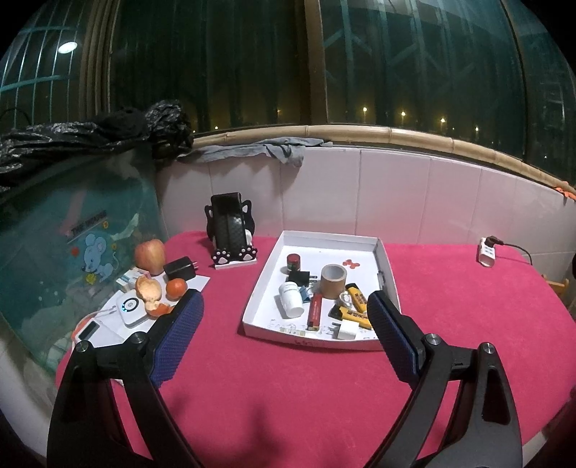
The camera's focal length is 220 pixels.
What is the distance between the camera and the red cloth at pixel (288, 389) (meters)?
0.249 meters
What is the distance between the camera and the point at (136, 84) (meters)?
0.568 meters
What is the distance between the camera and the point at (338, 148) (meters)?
0.490 meters
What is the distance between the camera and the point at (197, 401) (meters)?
0.225 meters
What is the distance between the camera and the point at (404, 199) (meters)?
0.509 meters
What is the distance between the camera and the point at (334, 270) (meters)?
0.411 meters
